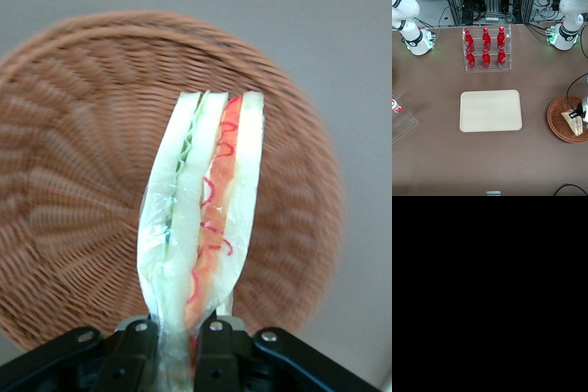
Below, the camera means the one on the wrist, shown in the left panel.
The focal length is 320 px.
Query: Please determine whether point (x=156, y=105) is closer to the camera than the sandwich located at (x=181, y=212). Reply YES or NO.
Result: NO
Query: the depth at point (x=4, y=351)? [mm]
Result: 321 millimeters
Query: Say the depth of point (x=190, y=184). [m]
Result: 0.137 meters
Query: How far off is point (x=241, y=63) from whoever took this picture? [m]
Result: 0.207 meters
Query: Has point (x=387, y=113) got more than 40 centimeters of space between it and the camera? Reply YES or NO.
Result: NO
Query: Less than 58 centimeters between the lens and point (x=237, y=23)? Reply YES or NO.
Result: YES
